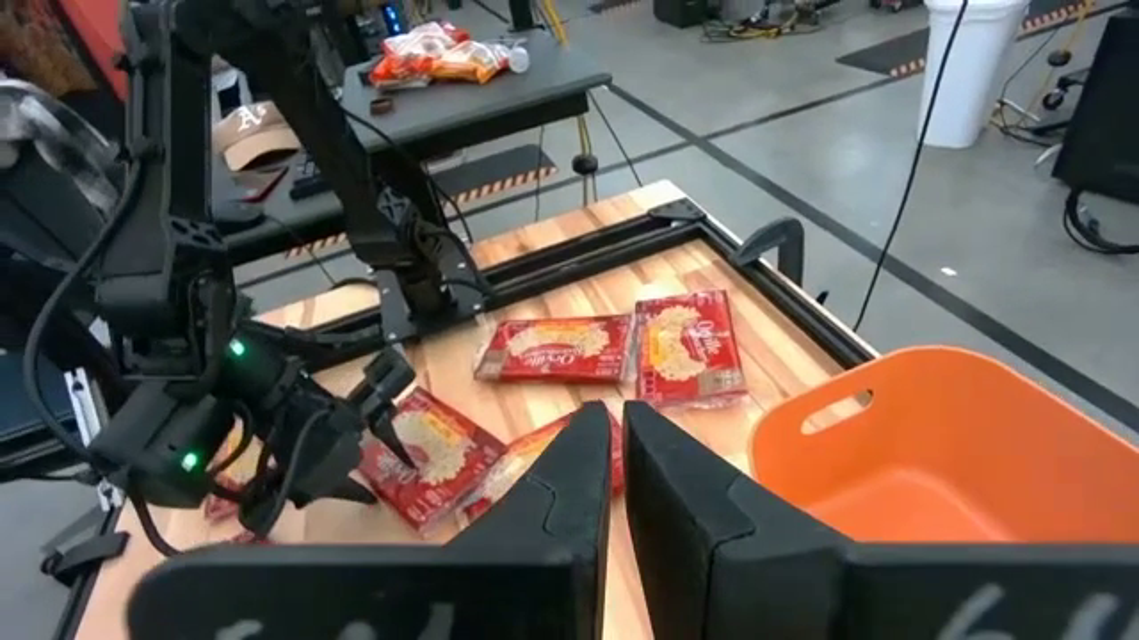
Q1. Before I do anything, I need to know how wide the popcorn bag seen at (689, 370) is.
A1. About 10.1 centimeters, judging by the image.

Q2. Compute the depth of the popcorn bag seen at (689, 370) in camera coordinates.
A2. It's about 57.4 centimeters away.

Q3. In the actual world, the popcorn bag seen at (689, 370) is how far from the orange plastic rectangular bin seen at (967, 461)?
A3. It comes to 23.8 centimeters.

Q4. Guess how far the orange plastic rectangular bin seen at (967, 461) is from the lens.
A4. Roughly 40.8 centimeters.

